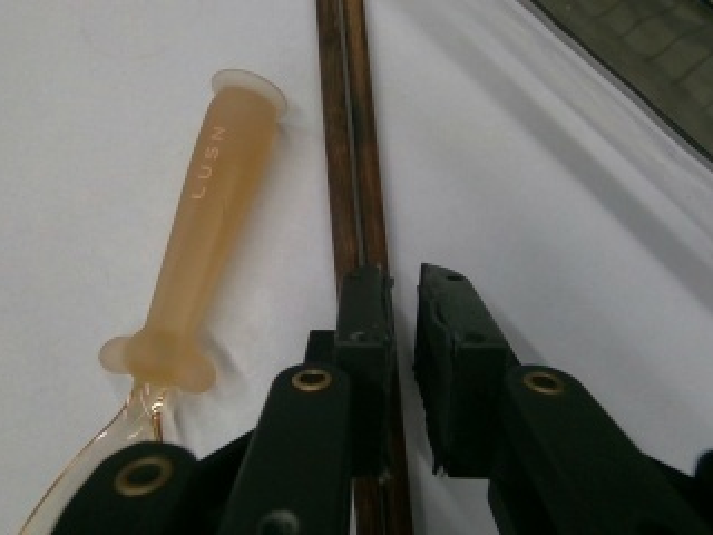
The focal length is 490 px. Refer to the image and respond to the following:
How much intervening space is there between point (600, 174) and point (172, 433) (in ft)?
0.413

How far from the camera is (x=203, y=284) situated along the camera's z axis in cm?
11.3

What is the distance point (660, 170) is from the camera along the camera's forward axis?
12.9 centimetres

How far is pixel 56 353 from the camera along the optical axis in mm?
118

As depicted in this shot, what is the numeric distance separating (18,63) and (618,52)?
17.7cm

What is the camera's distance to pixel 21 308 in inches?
4.81

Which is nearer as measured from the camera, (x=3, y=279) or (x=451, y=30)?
(x=3, y=279)

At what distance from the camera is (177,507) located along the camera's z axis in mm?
50

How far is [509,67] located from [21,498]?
166mm

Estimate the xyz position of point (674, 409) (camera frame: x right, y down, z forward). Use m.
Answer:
(0.071, 0.032, 0.108)

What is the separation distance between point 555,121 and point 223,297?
102 millimetres

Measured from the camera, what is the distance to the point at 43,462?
11.0cm

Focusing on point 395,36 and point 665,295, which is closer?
point 665,295

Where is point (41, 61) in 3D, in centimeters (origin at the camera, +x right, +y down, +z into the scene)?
(-9.8, -6.4, 14.8)

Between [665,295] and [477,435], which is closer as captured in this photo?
[477,435]

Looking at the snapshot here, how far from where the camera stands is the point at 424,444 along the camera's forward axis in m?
0.093

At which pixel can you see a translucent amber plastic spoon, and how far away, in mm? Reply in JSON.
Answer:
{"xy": [203, 248], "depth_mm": 113}

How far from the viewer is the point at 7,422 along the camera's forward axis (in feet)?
0.370
